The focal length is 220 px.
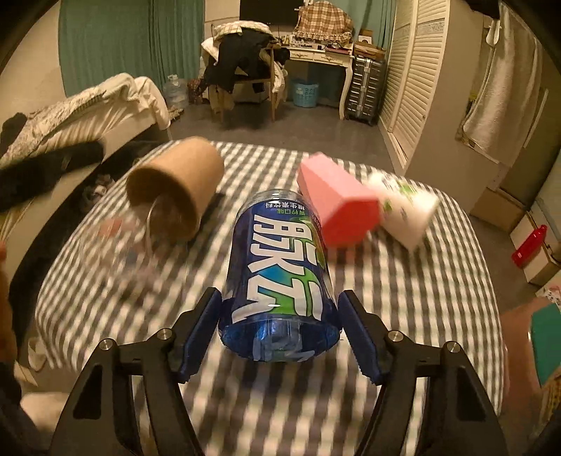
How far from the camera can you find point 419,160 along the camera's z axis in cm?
96.7

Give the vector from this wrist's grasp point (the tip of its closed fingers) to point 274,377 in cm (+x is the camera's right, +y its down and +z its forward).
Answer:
(-0.5, 6.5, 0.1)

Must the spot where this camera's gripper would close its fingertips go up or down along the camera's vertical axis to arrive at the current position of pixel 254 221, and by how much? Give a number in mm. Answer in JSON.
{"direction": "up", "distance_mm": 45}

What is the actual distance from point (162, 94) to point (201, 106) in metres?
0.562

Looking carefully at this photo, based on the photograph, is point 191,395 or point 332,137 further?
point 332,137

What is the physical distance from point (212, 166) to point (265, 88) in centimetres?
225.4

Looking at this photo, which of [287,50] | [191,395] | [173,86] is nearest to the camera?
[191,395]

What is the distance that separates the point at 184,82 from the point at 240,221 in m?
2.770

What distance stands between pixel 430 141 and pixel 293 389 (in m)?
1.235

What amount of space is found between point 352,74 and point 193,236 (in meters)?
2.163

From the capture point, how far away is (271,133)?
1539 millimetres

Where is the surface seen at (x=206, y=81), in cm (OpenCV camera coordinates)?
(-60.2, -126.1, 137.4)

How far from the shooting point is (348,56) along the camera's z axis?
141.3 cm

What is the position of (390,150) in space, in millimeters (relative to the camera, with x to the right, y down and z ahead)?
(869, -667, 1459)

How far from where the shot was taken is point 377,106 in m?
1.779

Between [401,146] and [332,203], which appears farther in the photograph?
[401,146]

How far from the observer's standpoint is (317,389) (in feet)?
0.410

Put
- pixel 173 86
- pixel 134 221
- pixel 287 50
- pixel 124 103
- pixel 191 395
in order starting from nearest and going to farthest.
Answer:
pixel 191 395
pixel 134 221
pixel 124 103
pixel 287 50
pixel 173 86

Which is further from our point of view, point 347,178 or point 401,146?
point 401,146

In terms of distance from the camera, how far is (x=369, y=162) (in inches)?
52.63

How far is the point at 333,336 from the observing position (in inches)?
3.72

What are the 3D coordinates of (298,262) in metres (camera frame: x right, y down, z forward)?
(0.009, 0.013, 0.104)

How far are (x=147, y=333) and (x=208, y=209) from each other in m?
0.149

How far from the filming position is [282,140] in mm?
1458

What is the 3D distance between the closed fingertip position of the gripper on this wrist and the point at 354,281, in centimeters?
8.9

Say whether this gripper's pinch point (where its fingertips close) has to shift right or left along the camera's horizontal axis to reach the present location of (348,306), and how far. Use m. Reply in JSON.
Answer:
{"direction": "right", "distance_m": 0.030}

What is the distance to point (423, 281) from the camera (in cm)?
18.9
